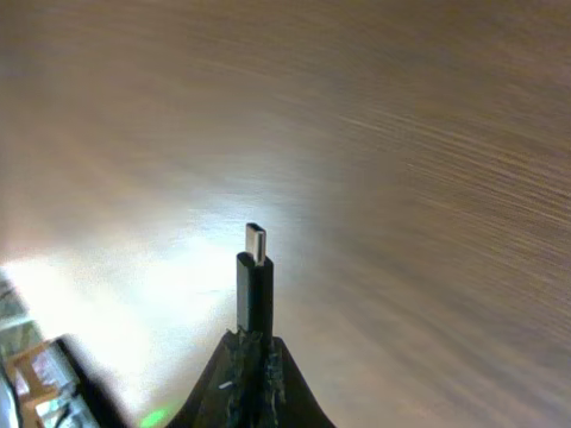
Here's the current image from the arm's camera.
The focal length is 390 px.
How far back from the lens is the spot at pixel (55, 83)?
~16.2 inches.
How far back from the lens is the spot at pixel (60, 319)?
~21.4 inches.
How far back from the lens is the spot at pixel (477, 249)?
~6.4 inches.
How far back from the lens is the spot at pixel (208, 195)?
~10.5 inches.
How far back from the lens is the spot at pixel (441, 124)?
~6.4 inches.
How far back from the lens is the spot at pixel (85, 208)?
~16.3 inches.
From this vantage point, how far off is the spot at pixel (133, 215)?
~13.5 inches.
